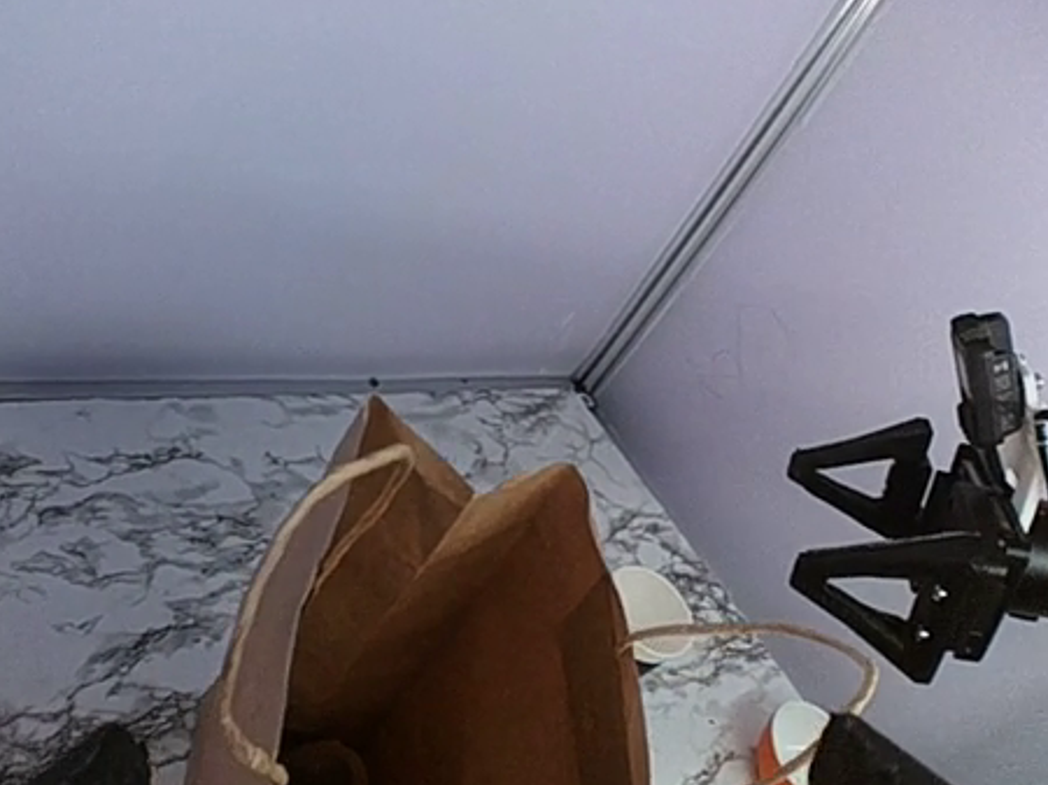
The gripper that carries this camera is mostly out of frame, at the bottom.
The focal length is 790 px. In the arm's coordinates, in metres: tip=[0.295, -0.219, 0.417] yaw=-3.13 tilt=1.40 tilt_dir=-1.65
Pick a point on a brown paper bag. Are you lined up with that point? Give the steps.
Brown paper bag: pixel (434, 630)
Going straight down, the gripper lands: below the image
Offset right in the image: about 0.091 m
Offset up in the image: about 0.187 m
Image right, in the arm's axes = (cos(yaw), sin(yaw)) = (cos(-3.13), sin(-3.13)) = (-1.000, -0.012)
Image up, in the arm's axes = (-sin(yaw), cos(yaw)) = (0.012, -1.000)
Move = offset right * image right + offset up * image up = 0.091 * (-1.000, -0.012) + 0.187 * (0.012, -1.000) = (-0.089, -0.188) m
New position = tip + move = (0.295, -0.219) + (-0.089, -0.188) = (0.206, -0.407) m
Distance to move = sqrt((-0.089)^2 + (-0.188)^2) = 0.208 m
Lined up (within 0.02 m)? 0.208 >= 0.02, so no
